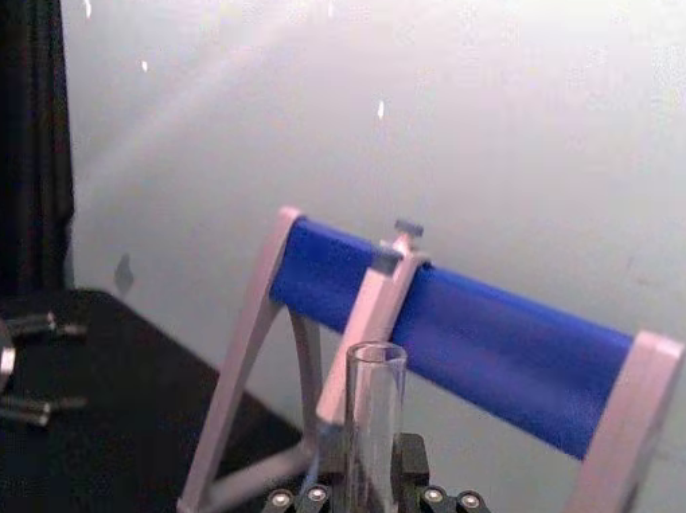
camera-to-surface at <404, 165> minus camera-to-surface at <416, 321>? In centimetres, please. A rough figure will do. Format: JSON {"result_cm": 14}
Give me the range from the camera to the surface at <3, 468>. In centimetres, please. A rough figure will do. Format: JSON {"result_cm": 47}
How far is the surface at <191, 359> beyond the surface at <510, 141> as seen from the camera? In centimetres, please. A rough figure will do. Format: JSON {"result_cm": 32}
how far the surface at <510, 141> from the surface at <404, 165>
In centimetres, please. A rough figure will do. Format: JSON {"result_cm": 10}
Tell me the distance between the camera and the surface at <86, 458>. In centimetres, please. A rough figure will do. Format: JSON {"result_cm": 50}
